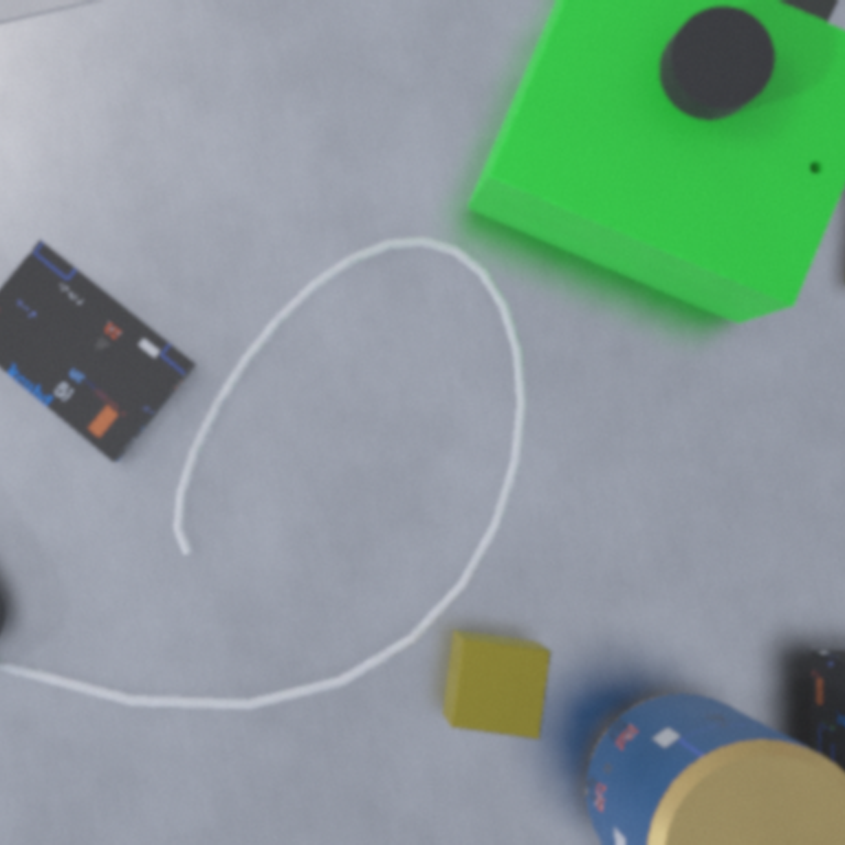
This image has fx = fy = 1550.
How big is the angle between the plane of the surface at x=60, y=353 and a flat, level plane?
Approximately 14 degrees.
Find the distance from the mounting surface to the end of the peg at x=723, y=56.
Approximately 18 mm.
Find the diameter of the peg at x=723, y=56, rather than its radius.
Approximately 35 mm.
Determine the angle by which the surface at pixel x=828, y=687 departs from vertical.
Approximately 0 degrees.
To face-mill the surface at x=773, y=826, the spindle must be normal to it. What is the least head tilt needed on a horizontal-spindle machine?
Approximately 90 degrees.
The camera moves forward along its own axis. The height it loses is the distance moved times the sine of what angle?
Approximately 85 degrees.
